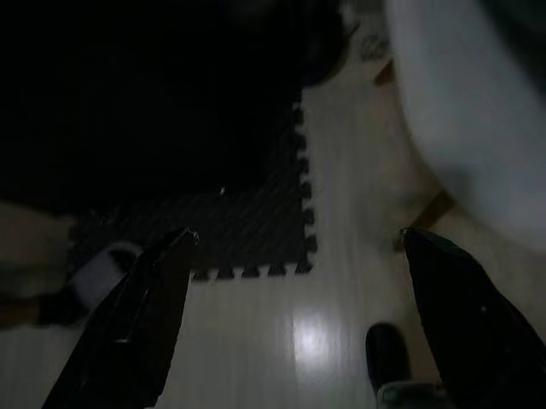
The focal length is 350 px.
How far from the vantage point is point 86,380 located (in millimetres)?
61

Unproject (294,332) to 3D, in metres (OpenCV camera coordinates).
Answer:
(0.035, 0.239, 0.642)

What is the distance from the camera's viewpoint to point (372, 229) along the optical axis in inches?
25.46

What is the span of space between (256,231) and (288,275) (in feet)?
0.348

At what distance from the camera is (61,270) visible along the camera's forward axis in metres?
0.788

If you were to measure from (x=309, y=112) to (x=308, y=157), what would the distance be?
0.113 m

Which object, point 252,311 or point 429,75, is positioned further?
point 252,311

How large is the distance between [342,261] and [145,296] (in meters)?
0.601

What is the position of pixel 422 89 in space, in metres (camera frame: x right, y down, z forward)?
(0.118, -0.091, 0.278)

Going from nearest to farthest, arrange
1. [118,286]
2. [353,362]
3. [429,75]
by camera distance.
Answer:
1. [118,286]
2. [429,75]
3. [353,362]

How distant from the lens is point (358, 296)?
0.625m

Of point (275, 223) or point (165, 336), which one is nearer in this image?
point (165, 336)

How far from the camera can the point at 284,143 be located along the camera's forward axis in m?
0.717

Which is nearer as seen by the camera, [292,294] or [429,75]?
[429,75]

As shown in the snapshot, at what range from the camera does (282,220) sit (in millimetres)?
673

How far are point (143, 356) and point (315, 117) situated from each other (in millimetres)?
728

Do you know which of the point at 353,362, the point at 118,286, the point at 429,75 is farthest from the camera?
the point at 353,362

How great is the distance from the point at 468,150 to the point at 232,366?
1.869 feet

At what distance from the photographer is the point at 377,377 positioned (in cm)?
56.0

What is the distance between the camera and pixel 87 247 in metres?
0.781

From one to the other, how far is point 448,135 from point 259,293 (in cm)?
49.8

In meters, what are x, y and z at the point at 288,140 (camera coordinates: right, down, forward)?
(0.026, -0.131, 0.718)

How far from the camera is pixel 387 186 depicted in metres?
0.664
